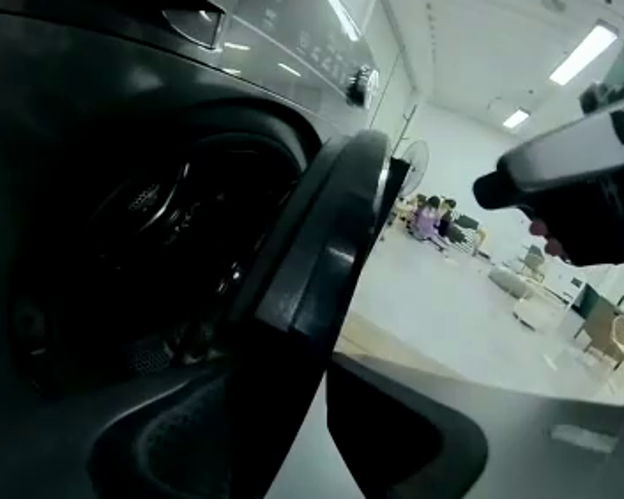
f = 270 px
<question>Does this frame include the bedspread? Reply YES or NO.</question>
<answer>NO</answer>
